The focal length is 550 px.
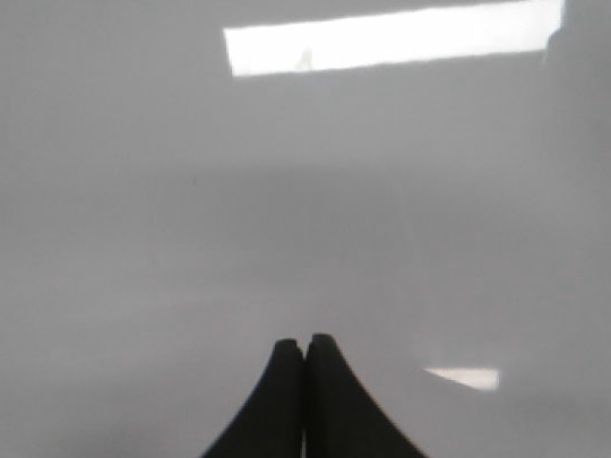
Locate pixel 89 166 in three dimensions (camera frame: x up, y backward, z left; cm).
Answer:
(2.2, -19.5, 7.5)

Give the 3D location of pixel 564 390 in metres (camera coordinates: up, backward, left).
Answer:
(-0.051, -0.176, -0.081)

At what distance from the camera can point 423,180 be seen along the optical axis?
185mm

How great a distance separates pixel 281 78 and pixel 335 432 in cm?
14.1

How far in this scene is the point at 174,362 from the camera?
0.19 m

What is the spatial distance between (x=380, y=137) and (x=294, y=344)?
0.10m

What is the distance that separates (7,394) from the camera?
0.19m

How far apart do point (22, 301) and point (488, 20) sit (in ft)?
0.61

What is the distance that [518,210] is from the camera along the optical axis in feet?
0.60

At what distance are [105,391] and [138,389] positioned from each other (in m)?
0.01

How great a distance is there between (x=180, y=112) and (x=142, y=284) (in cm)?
6.1

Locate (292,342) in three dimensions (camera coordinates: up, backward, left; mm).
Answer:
(-23, -112, 3)

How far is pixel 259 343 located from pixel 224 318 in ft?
0.05

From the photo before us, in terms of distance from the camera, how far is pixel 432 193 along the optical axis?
0.18 m

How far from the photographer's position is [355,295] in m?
0.18

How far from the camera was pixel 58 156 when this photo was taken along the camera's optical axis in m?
0.20

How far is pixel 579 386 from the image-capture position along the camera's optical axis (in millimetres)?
175

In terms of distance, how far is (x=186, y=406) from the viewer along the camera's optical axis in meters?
0.19
